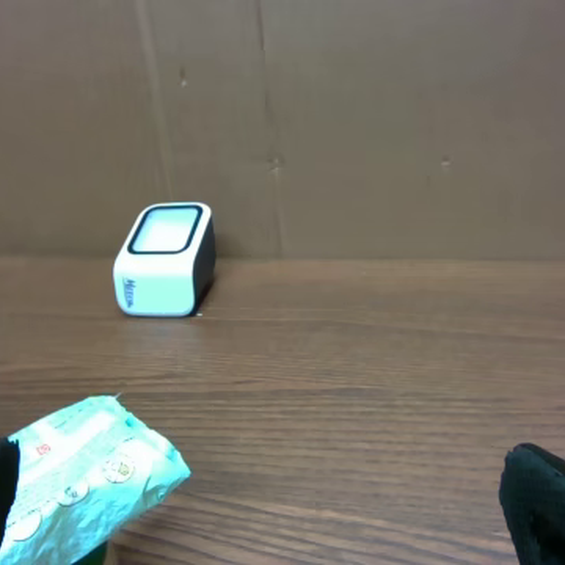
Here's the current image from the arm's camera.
[request] Mirror this picture across its vertical midline: is the small white barcode scanner @ 165,261 now right or left of centre?
[reply] right
[request] Suppose the small white barcode scanner @ 165,261 and the pale green packet @ 102,468 were shifted, keeping their distances from the camera, so it looked straight through both. Which would be in front, the pale green packet @ 102,468 or the small white barcode scanner @ 165,261?
[reply] the pale green packet
[request] Hit the pale green packet @ 102,468 sideways toward the farthest side edge of the frame. Which way is that, left or right?
[reply] right
[request] From the camera's perspective, if the gripper moves sideways to knock the pale green packet @ 102,468 aside, is the gripper side farthest from the pale green packet @ 102,468 its left or right?
[reply] right
[request] To tow the small white barcode scanner @ 165,261 toward the nearer side edge of the picture, do you pull it right?
[reply] no
